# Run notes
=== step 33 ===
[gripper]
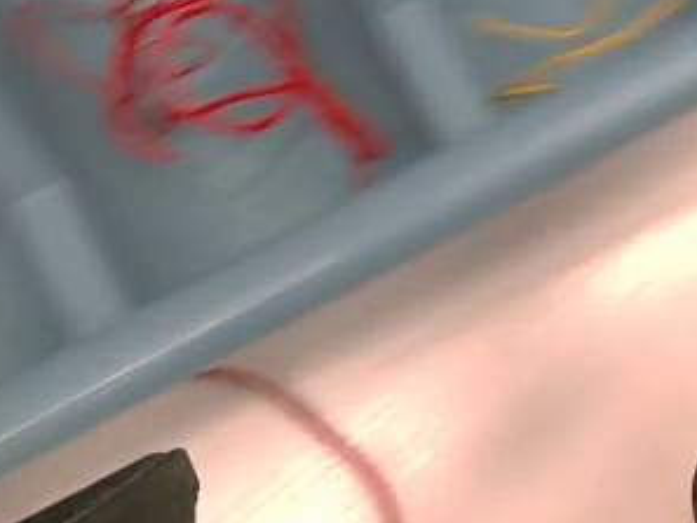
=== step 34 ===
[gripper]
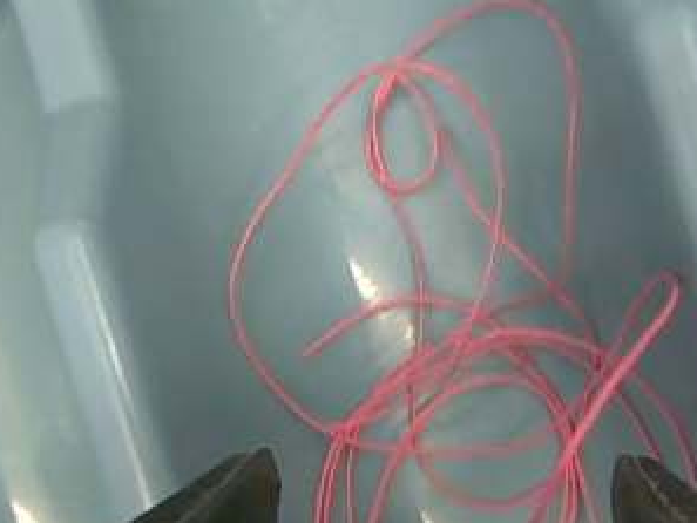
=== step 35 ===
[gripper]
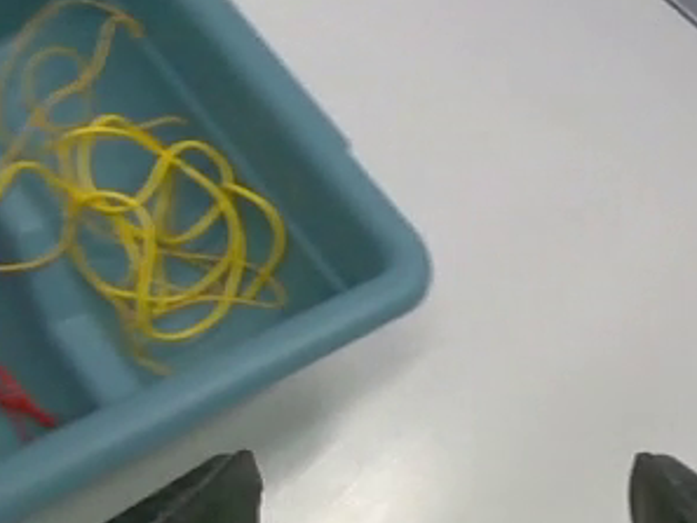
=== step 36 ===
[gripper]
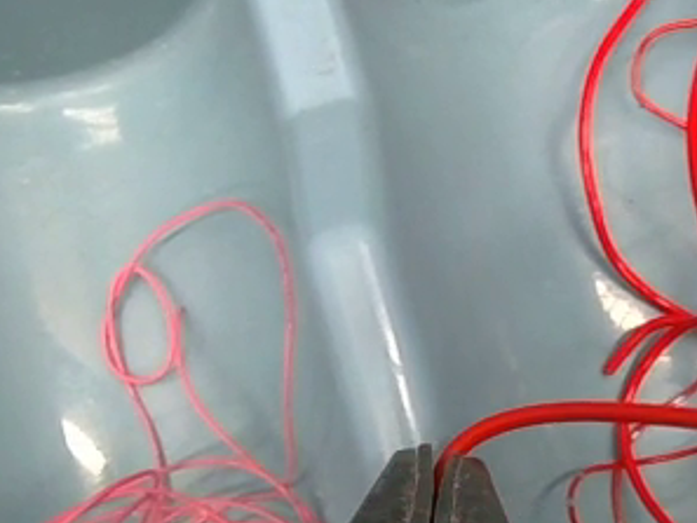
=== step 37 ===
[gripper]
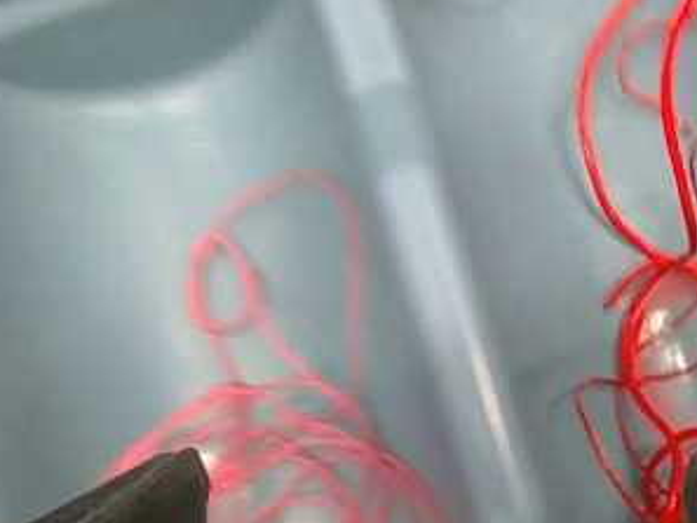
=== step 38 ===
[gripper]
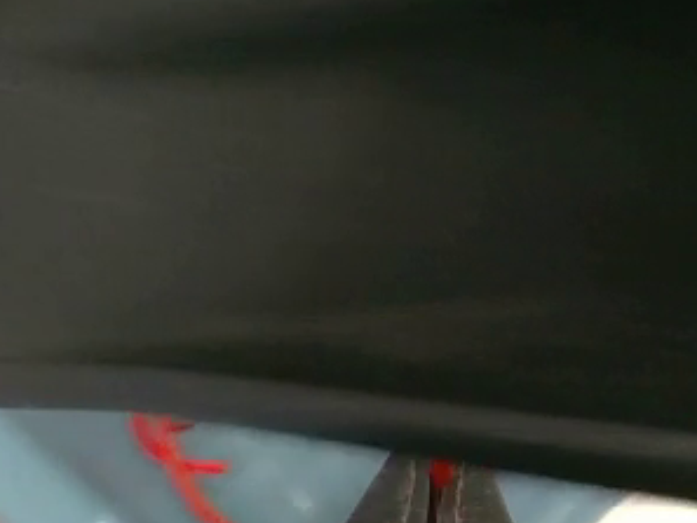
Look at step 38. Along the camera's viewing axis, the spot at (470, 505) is 113 mm out.
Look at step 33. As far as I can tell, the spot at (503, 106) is 316 mm from the camera.
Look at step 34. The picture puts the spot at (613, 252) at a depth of 205 mm.
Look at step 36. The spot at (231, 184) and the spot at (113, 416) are 65 mm apart.
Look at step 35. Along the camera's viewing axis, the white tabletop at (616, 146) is 637 mm out.
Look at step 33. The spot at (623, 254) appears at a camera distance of 312 mm.
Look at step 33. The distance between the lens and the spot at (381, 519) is 304 mm.
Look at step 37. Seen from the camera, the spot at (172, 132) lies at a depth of 295 mm.
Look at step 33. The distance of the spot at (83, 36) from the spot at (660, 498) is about 251 mm.
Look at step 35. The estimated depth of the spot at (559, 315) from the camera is 528 mm.
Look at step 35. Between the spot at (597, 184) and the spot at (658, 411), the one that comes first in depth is the spot at (658, 411).
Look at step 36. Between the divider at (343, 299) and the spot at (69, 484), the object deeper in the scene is the spot at (69, 484).
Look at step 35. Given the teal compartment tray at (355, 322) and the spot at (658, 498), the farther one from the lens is the teal compartment tray at (355, 322).
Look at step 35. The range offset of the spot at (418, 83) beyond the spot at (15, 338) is 219 mm.
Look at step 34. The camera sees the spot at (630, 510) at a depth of 123 mm.
